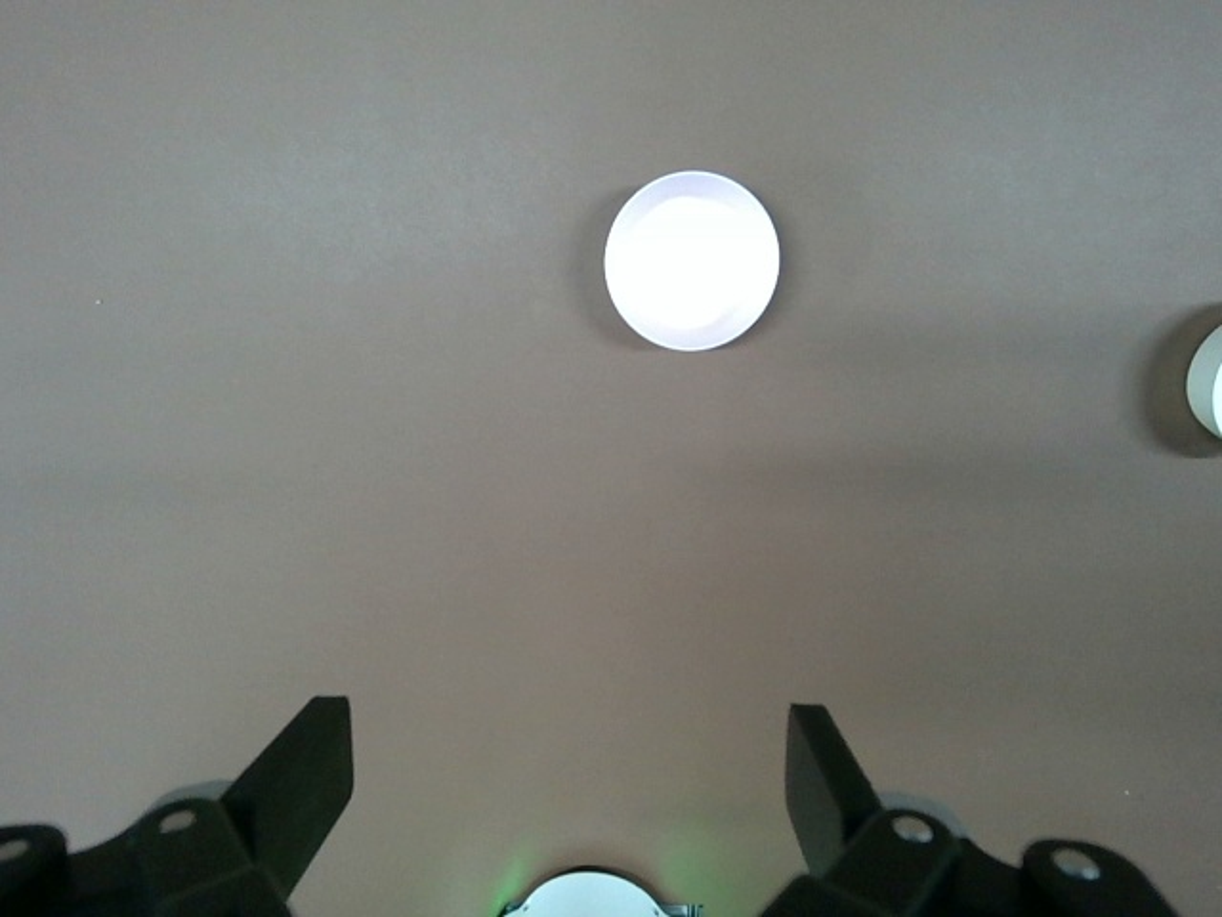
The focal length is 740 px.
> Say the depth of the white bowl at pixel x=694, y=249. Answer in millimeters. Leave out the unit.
542
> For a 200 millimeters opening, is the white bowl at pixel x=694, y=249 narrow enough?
yes
